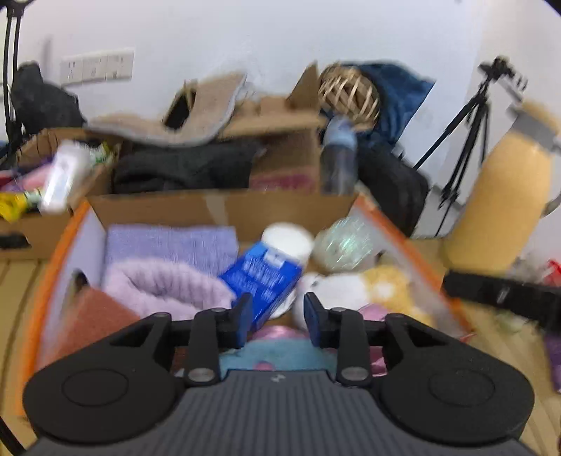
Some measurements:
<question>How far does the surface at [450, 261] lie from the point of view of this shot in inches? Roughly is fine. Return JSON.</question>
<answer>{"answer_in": 15}</answer>
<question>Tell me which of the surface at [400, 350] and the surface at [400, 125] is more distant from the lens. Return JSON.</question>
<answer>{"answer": "surface at [400, 125]"}</answer>
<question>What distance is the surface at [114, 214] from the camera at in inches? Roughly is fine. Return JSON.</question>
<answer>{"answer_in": 9}</answer>
